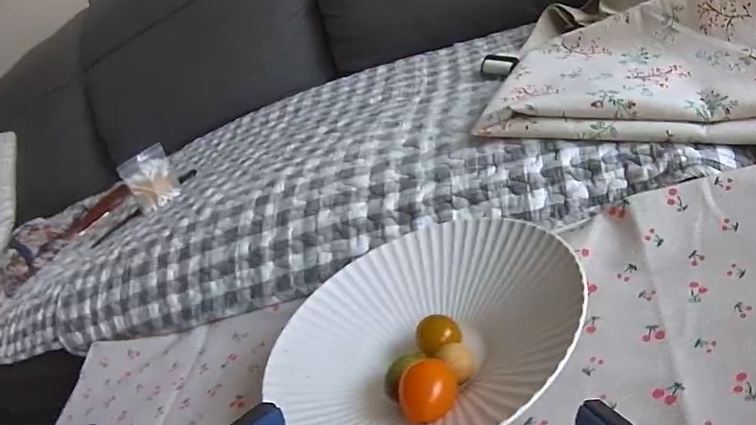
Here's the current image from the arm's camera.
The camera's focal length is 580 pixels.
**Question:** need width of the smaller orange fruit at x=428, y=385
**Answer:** 3.2 centimeters

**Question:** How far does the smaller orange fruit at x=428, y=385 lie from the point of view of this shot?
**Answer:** 31.4 centimeters

